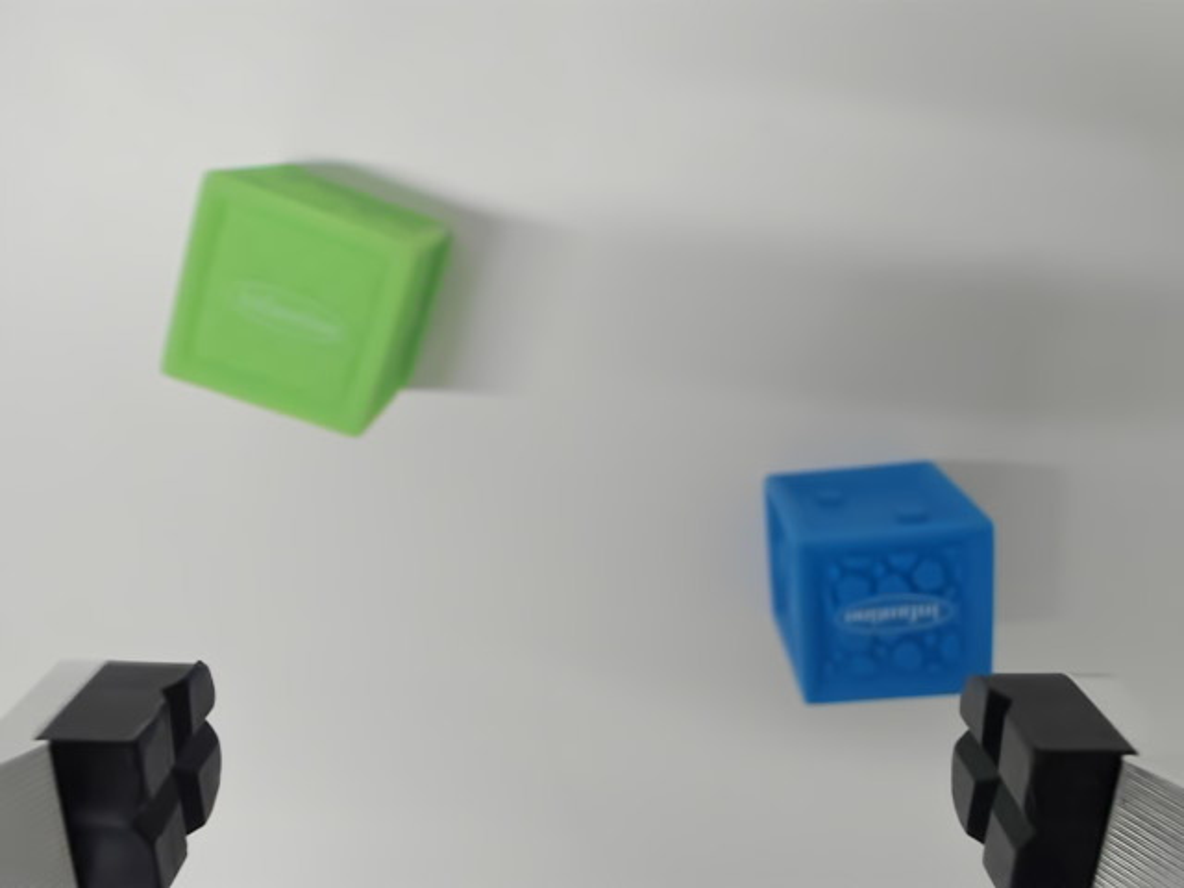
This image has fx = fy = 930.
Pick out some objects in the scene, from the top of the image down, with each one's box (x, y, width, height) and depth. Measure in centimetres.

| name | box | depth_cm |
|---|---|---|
| green cube | [165, 165, 285, 270] | 24.3 |
| blue cube | [766, 462, 227, 241] | 26.4 |

